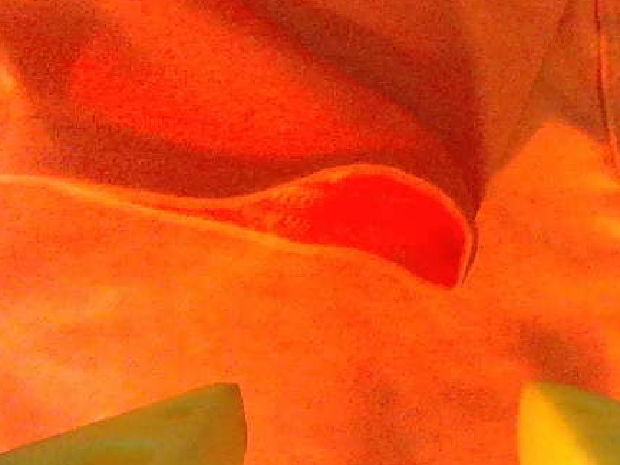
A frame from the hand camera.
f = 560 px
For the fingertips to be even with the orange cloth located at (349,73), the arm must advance 85 millimetres.
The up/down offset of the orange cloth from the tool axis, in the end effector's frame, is 36 millimetres up.
